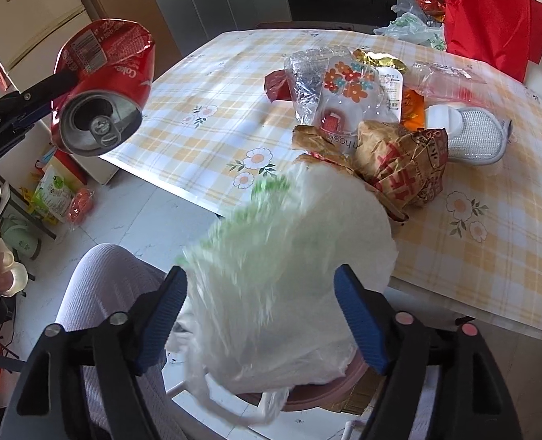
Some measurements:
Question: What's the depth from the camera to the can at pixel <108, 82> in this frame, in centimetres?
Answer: 9.0

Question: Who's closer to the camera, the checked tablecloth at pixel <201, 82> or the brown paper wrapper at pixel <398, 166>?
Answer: brown paper wrapper

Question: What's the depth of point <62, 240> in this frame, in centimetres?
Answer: 102.3

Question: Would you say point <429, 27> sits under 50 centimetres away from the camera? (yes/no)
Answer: No

